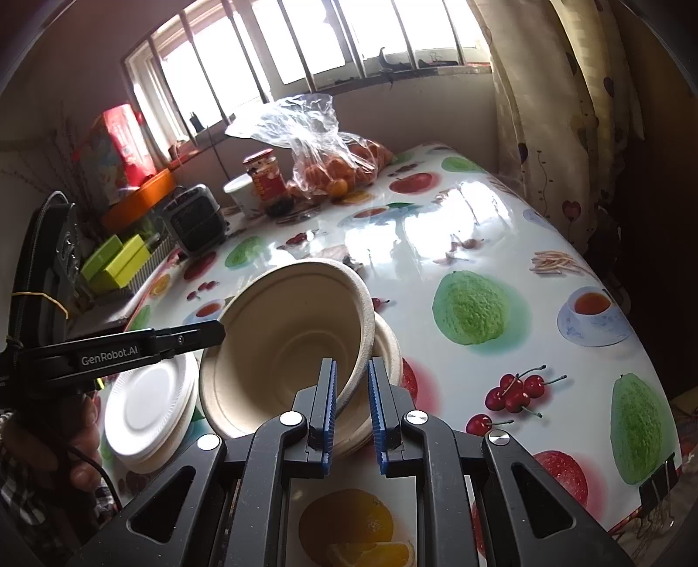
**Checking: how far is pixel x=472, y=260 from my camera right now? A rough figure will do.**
Roughly 27 cm.

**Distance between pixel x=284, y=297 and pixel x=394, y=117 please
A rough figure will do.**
My estimate is 63 cm.

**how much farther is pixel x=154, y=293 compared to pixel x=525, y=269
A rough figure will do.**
by 24 cm

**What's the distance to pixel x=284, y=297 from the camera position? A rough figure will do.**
Roughly 20 cm.

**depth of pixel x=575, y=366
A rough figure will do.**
Approximately 15 cm.

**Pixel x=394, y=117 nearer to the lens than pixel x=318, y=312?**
no

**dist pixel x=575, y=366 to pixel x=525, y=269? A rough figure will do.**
They're about 12 cm apart.

